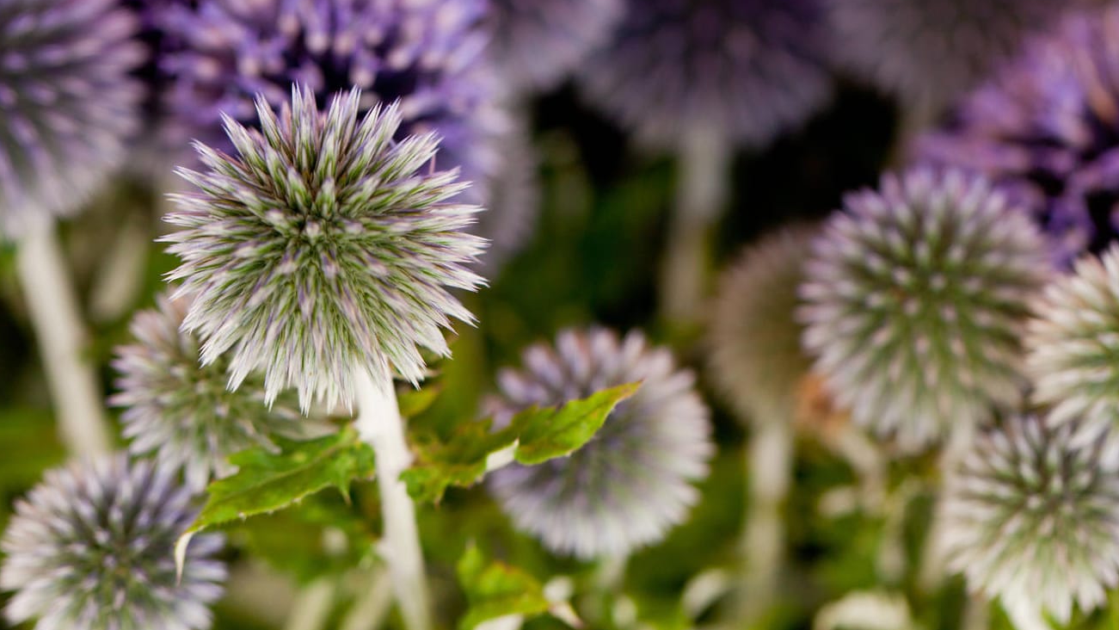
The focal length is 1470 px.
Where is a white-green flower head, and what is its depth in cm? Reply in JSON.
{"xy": [322, 249], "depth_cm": 15.2}
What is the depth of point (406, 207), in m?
0.153
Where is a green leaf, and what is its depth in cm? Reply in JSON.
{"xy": [281, 479], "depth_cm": 16.1}
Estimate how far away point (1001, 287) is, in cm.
19.8
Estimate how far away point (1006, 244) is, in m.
0.199
